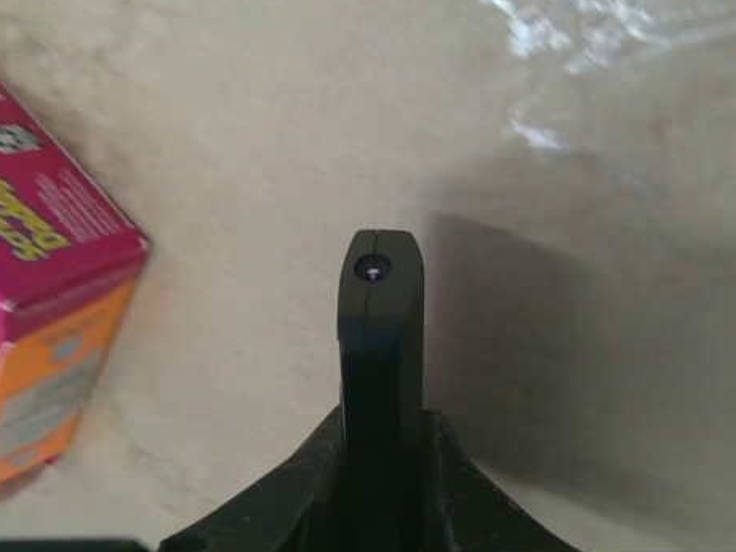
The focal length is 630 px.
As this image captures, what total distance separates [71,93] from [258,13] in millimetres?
73

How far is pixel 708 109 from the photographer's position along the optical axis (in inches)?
3.66

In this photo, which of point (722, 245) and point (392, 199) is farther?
point (392, 199)

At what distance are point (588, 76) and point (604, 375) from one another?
5.6 centimetres

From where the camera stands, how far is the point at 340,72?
12.8 centimetres

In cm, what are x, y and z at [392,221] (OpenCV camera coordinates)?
(0.5, -1.1, 13.4)

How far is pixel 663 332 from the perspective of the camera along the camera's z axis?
0.357ft

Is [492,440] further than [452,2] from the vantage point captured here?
Yes

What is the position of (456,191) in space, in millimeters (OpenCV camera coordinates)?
(18, -17, 123)

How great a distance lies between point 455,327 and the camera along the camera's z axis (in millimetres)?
135

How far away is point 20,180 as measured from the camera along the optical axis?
0.174m

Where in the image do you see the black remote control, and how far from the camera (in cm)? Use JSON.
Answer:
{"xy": [381, 336], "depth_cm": 8.4}

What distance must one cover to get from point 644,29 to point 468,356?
0.072 meters

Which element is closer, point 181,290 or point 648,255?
point 648,255

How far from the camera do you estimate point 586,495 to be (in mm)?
131

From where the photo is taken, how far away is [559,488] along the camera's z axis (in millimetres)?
135

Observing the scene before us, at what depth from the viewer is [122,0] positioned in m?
0.155

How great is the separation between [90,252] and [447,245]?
0.099 metres
